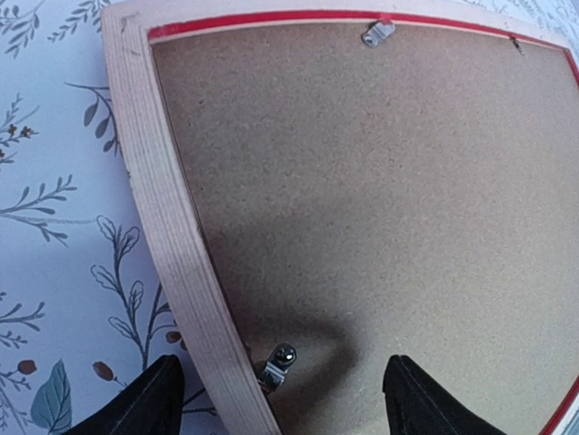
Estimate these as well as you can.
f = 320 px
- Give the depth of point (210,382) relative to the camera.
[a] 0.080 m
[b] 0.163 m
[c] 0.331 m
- [a]
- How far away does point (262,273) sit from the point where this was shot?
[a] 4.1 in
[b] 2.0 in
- [a]
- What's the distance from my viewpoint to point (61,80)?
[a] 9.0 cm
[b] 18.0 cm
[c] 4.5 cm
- [a]
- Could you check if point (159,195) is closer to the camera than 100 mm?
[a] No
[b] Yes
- [b]
